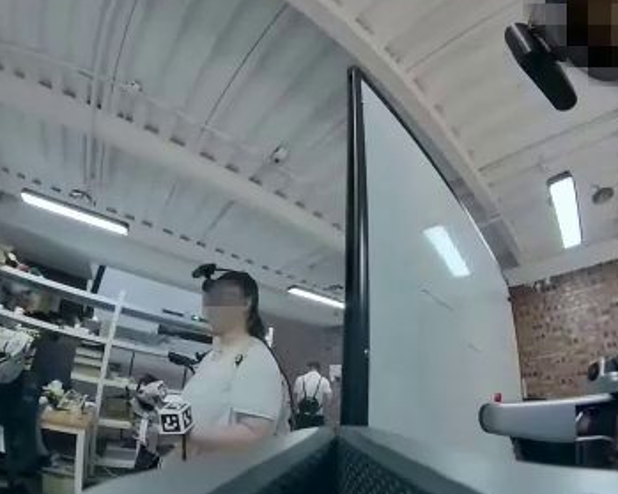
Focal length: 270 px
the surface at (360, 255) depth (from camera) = 26 cm
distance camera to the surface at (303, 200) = 299 cm
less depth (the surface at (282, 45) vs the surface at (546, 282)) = the surface at (282, 45)
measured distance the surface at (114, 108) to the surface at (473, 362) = 294 cm
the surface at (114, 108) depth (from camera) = 201 cm
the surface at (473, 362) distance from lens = 43 cm
